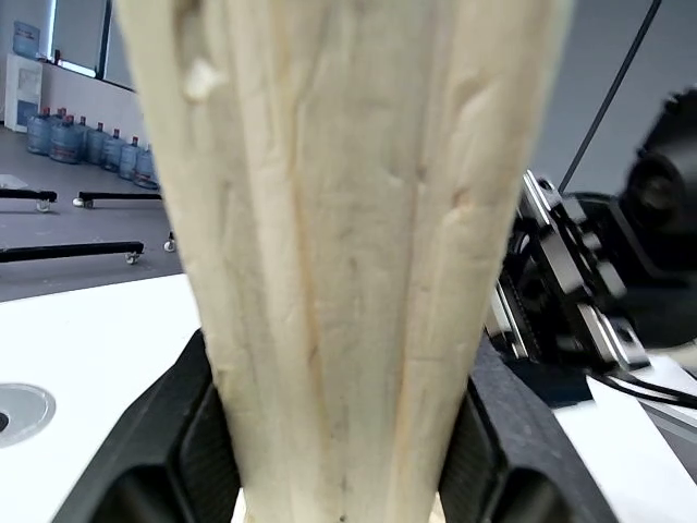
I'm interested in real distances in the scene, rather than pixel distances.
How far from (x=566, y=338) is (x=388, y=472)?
0.106 meters

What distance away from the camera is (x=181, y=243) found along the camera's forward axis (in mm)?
49

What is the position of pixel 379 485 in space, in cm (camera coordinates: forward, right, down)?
(6.4, 0.6, 3.9)

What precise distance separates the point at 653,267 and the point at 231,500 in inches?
6.03

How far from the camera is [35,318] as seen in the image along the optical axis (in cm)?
30.1

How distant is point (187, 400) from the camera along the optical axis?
0.177 feet

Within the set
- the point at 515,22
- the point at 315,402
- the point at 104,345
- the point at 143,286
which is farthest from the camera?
the point at 143,286

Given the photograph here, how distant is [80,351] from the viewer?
286mm

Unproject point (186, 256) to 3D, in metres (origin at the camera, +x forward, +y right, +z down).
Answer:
(0.049, -0.024, -0.004)

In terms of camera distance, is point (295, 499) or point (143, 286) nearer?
point (295, 499)

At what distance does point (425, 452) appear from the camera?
6.1 centimetres

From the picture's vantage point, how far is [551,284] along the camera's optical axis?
130 millimetres

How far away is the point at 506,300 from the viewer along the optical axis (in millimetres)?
145

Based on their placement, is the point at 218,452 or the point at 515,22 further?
the point at 218,452

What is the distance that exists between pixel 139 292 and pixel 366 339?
0.429m

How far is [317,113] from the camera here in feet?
0.118

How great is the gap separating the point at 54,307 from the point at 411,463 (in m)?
0.398

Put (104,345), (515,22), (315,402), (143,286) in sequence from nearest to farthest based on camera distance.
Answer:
1. (515,22)
2. (315,402)
3. (104,345)
4. (143,286)

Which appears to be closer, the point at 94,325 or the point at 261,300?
the point at 261,300

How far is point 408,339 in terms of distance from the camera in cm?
5.1

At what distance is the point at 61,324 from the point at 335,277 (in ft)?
1.221

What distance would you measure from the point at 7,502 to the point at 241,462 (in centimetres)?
21.1

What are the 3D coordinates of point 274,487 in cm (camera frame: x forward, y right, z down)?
(6.5, -1.4, 4.0)
